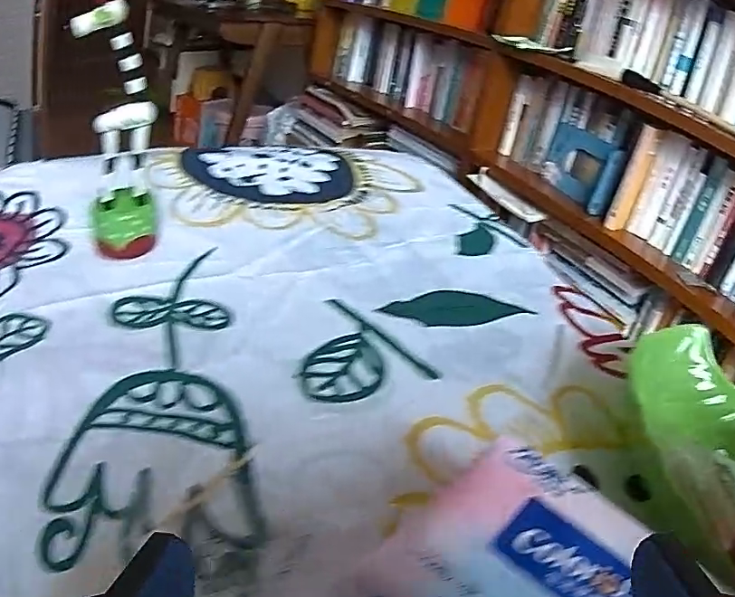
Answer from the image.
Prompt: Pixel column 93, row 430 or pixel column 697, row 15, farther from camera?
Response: pixel column 697, row 15

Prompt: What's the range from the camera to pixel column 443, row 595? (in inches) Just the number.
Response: 5.7

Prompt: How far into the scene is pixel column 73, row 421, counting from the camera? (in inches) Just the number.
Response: 8.8

